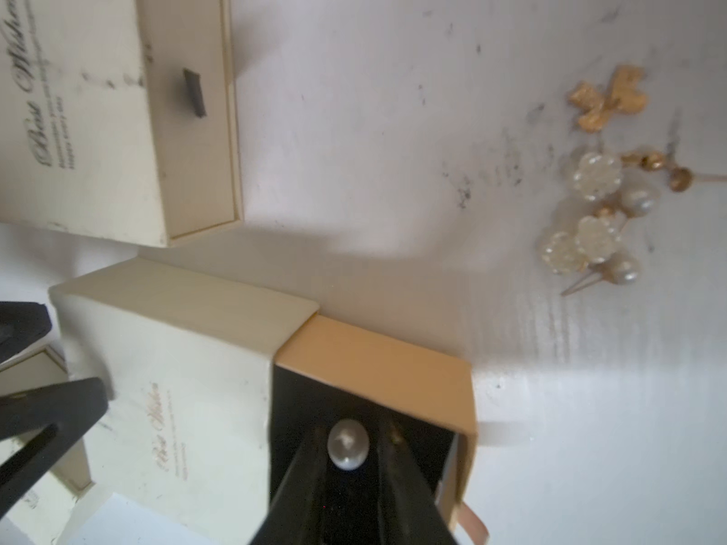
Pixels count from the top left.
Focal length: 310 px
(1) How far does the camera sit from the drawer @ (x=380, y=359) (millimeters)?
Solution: Estimated at 100 mm.
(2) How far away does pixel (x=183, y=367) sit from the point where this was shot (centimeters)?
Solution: Looks like 9.8 cm.
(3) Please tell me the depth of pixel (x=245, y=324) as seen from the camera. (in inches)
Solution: Close to 3.9 in.
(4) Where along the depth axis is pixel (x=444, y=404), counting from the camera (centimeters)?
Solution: Maybe 8.8 cm.
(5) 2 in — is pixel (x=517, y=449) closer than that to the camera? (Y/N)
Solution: N.
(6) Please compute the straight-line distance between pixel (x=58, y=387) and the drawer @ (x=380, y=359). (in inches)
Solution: About 4.3 in apart.
